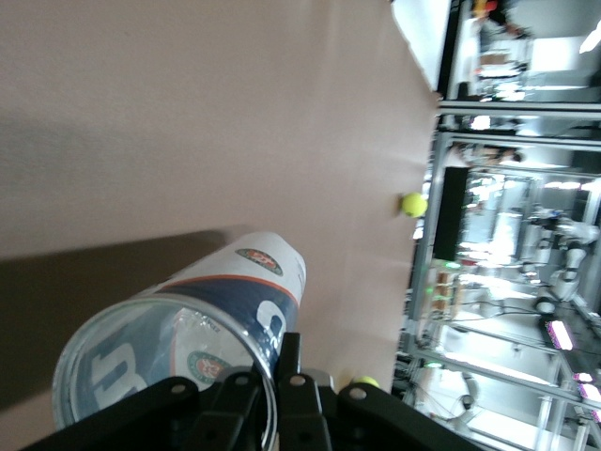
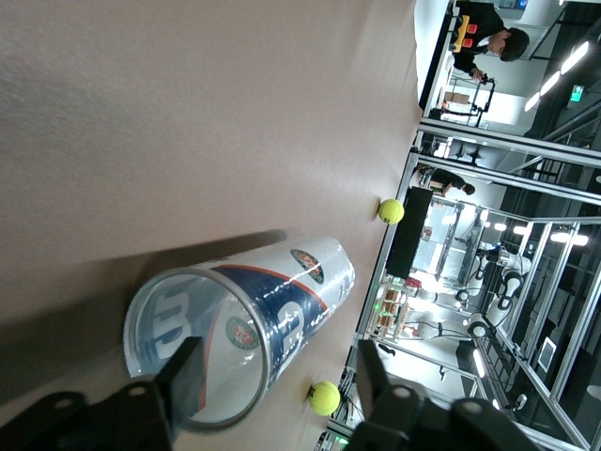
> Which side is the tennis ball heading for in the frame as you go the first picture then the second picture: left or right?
Left.
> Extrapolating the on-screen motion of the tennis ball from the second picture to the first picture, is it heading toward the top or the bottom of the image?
The top.
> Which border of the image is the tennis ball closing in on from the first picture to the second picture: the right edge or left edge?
Left edge.
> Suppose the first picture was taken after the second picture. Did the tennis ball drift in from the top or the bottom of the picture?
The bottom.
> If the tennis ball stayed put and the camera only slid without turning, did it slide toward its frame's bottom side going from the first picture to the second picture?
No.
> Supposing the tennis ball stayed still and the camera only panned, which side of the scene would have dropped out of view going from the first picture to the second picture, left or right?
Left.
